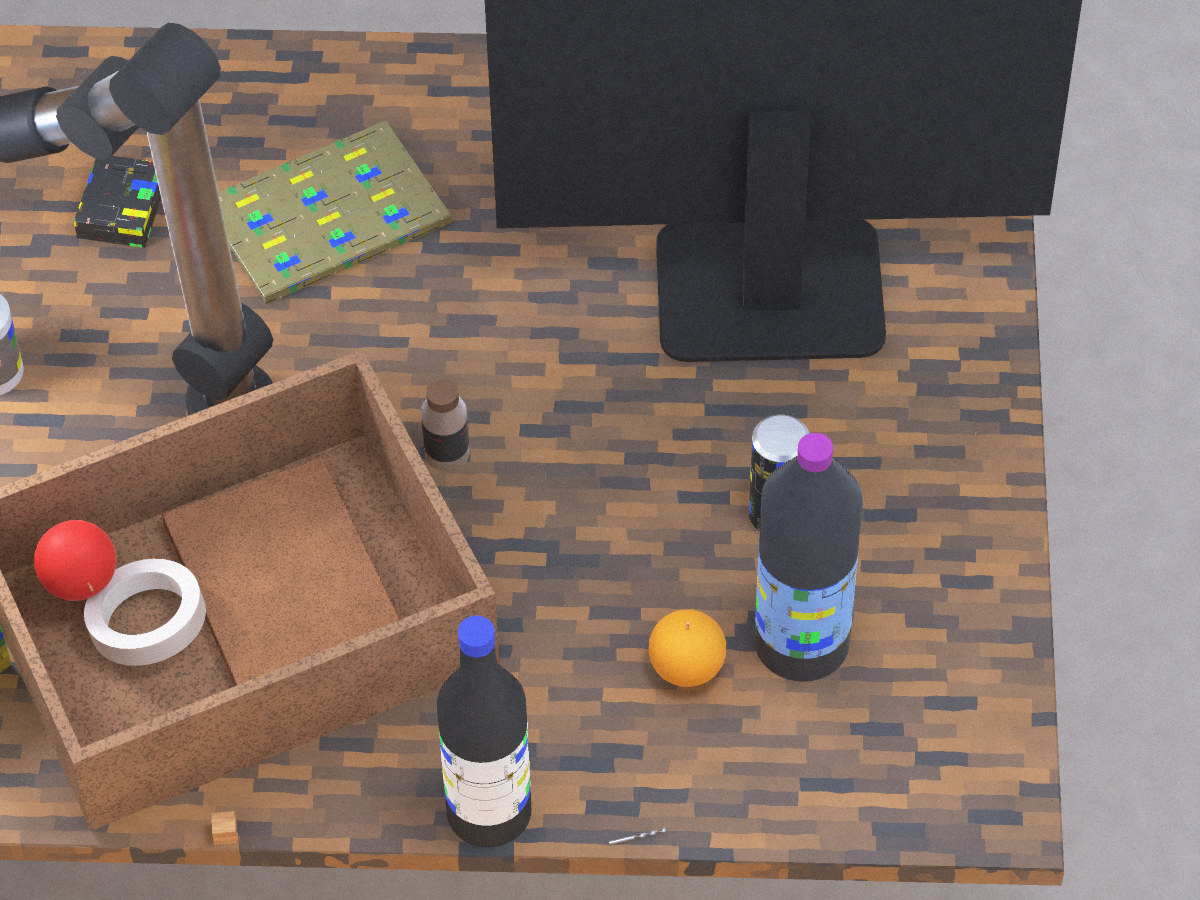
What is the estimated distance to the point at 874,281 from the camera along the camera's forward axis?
3506 millimetres

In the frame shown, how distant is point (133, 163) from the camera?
357.7 centimetres

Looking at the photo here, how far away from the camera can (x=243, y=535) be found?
3.324m

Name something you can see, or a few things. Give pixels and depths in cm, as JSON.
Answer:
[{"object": "bottle", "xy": [484, 743], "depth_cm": 301.1}]

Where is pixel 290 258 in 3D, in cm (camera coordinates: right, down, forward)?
(-30.6, -18.9, 352.5)

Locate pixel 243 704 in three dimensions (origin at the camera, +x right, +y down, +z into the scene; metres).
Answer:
(-0.313, 0.223, 3.126)

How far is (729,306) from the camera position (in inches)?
137.39

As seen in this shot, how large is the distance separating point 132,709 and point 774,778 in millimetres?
586

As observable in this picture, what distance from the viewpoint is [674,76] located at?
323.8 cm

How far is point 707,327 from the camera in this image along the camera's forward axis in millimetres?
3475

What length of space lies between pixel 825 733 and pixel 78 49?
1.111 meters

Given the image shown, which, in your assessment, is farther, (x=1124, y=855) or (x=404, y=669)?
(x=1124, y=855)

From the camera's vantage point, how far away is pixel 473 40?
12.150ft

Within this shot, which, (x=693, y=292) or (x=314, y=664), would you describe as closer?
(x=314, y=664)

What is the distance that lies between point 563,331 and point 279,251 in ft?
0.972

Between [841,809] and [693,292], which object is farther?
[693,292]

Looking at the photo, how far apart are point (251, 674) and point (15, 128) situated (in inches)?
21.89

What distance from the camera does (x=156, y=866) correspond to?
421.4 cm
